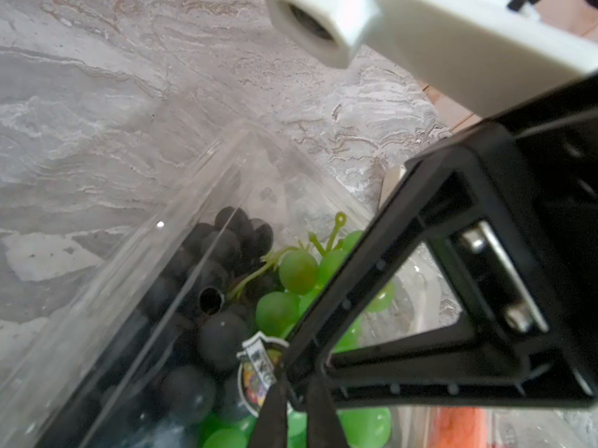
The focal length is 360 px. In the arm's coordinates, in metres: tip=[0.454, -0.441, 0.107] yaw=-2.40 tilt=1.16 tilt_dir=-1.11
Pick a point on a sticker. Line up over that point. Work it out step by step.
Sticker: at (262, 351)
Going straight down, the gripper lands at: (242, 406)
Gap right in the image ~ -0.003 m
Gap up in the image ~ 0.013 m
Image right, in the arm's axes = (cos(yaw), sin(yaw)) = (cos(-2.40), sin(-2.40)) = (-0.737, -0.675)
Image up, in the arm's axes = (-sin(yaw), cos(yaw)) = (0.675, -0.737)
Move = gap right * image right + gap up * image up = -0.003 * (-0.737, -0.675) + 0.013 * (0.675, -0.737) = (0.011, -0.008) m
New position = tip + move = (0.454, -0.441) + (0.011, -0.008) = (0.465, -0.449) m
Distance to move = sqrt(0.011**2 + (-0.008)**2) = 0.014 m
Lined up before moving (within 0.02 m)? 0.014 < 0.02, so yes
